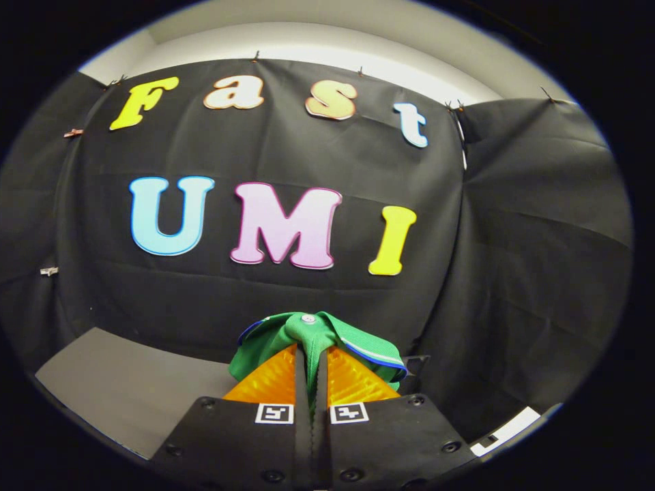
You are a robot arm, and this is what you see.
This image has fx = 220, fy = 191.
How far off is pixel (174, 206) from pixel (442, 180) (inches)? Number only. 41.7
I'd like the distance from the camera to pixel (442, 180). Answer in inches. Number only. 33.9
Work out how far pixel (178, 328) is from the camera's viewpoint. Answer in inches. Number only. 25.9
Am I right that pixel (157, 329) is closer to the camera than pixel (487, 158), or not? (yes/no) yes
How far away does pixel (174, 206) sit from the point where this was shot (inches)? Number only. 23.7
